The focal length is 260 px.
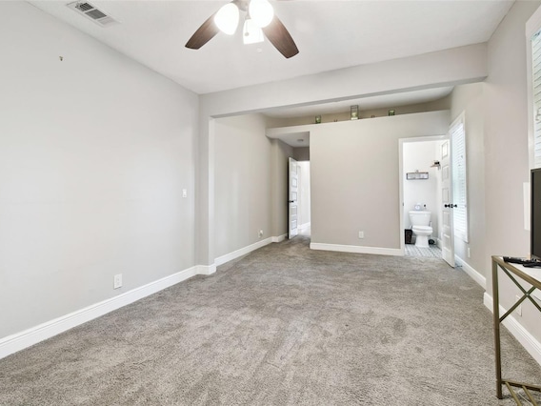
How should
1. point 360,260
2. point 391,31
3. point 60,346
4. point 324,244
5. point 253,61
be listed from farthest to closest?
point 324,244
point 360,260
point 253,61
point 391,31
point 60,346

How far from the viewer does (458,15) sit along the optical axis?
2087 millimetres

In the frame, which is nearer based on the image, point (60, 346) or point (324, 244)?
point (60, 346)

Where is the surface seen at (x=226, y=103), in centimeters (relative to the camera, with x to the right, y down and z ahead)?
(-61, -137, 354)

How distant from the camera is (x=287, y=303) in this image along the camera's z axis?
2632 mm

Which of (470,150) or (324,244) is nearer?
(470,150)

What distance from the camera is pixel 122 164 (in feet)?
8.62

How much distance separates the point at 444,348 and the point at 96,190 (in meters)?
3.13

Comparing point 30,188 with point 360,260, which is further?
point 360,260

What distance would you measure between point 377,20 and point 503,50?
1.07 meters

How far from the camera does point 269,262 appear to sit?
4.26m

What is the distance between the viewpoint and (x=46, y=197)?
2027mm

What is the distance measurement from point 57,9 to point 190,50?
1028mm

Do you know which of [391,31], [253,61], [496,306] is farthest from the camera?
[253,61]

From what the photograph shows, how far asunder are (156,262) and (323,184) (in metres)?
3.40

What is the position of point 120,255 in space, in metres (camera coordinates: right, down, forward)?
(-1.53, 0.54, 2.63)

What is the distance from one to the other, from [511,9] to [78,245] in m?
4.02

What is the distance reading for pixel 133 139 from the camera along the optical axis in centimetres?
275

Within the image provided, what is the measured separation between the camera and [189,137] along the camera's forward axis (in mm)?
3548

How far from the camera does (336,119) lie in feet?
18.2

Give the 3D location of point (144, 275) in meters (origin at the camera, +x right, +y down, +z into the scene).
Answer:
(-1.42, 0.82, 2.89)

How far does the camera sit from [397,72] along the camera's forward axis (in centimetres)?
275

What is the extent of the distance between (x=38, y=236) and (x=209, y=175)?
2026mm
